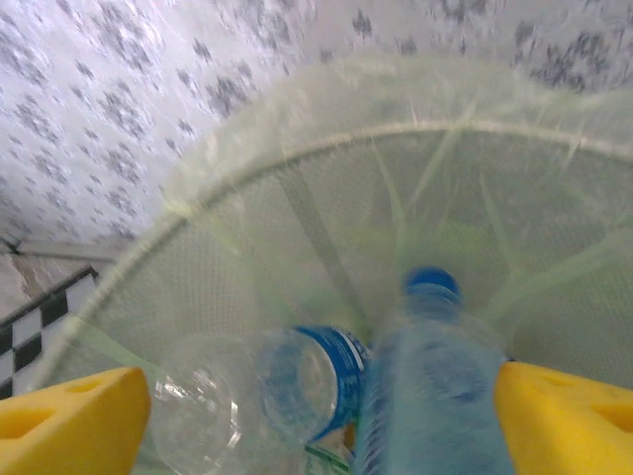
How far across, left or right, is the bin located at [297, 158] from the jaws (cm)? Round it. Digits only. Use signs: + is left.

+1

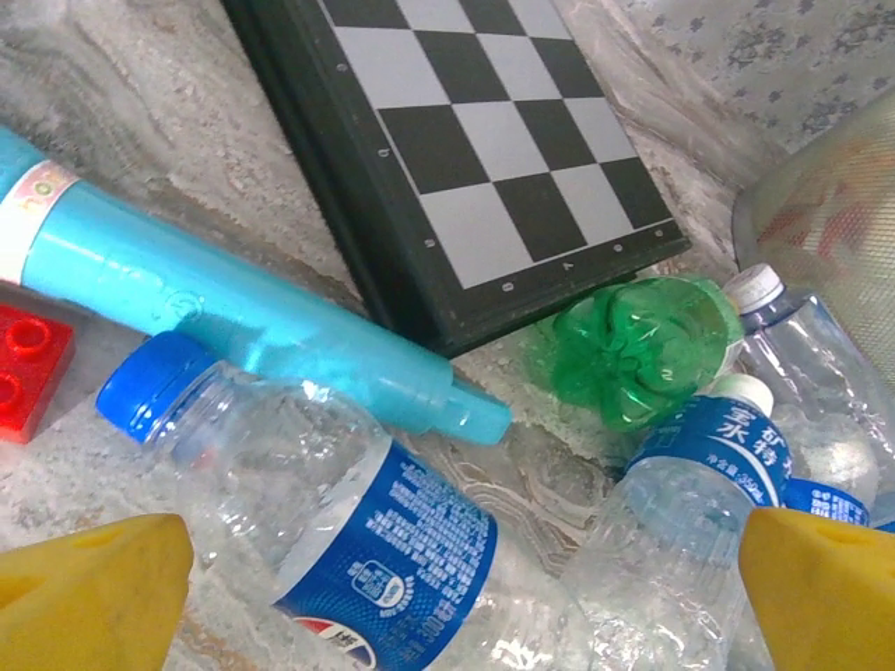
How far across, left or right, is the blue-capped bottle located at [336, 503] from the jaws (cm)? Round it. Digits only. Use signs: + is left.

+3

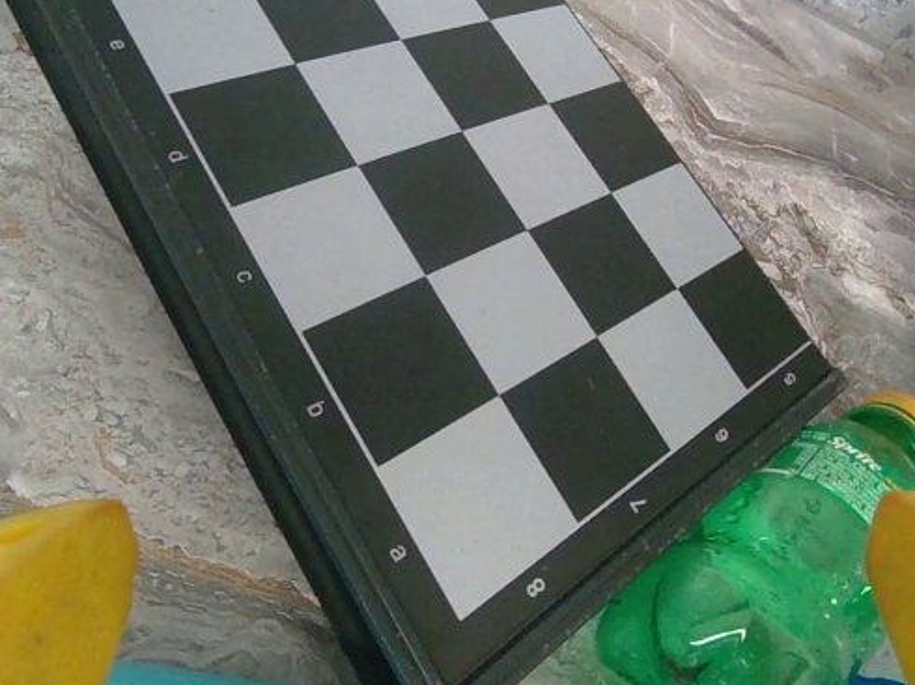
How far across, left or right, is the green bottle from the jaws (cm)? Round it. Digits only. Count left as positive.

-7

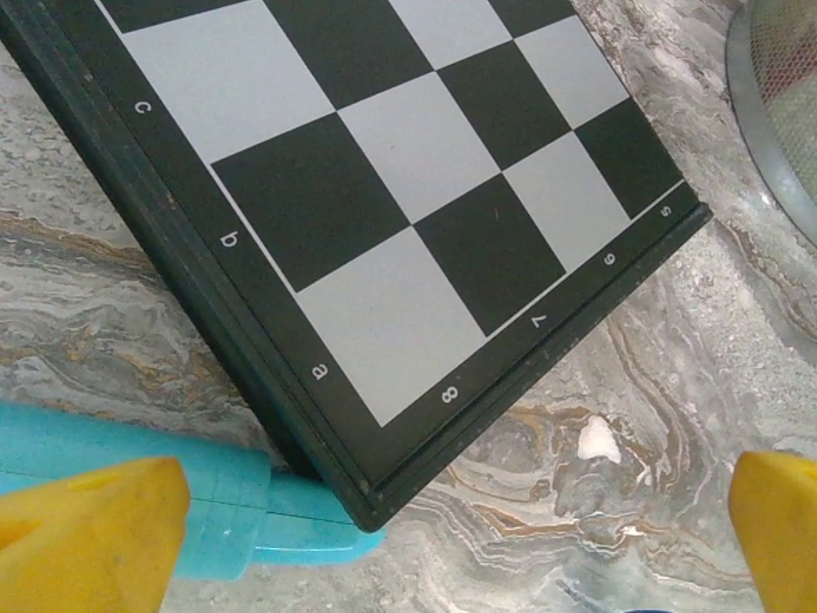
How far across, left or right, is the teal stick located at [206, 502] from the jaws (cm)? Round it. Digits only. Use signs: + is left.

+6

